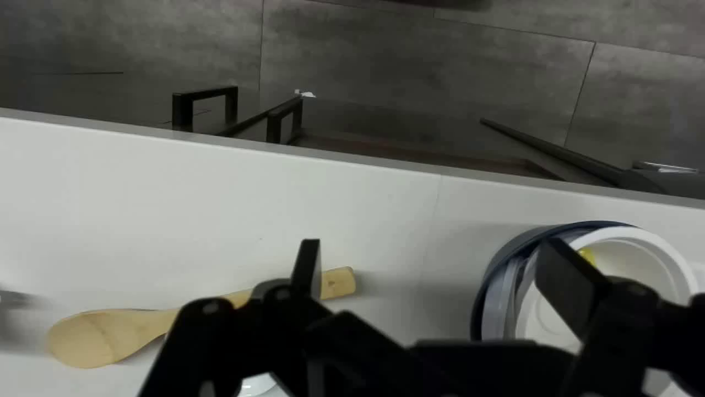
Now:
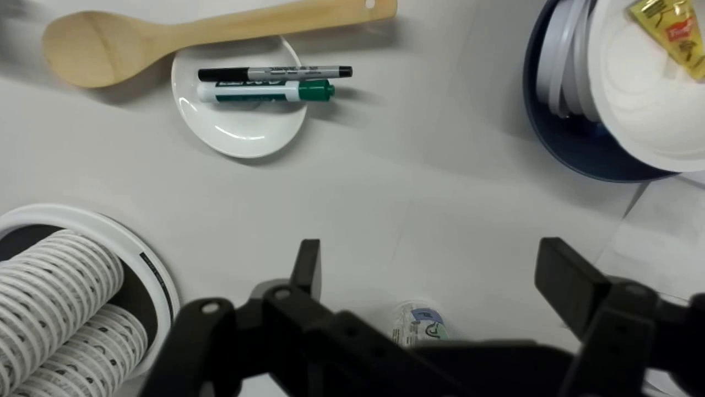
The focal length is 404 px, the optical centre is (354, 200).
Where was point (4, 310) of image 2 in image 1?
out of view
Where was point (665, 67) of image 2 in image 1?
hidden
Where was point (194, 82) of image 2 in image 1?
hidden
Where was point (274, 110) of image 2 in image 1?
hidden
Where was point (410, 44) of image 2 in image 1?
[374, 291]
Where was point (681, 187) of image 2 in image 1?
hidden
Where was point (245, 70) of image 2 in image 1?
hidden
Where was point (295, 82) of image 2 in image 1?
hidden
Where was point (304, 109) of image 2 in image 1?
hidden
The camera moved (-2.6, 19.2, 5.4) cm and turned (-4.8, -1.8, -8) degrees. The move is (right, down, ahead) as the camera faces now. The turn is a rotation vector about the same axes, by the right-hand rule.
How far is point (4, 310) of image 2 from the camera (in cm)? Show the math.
Match in image 1: out of view, so can't triangulate
Depth by eye ≈ 32.2 cm
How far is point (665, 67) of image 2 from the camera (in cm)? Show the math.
Match in image 1: hidden, so can't triangulate
Depth by eye ≈ 30.5 cm
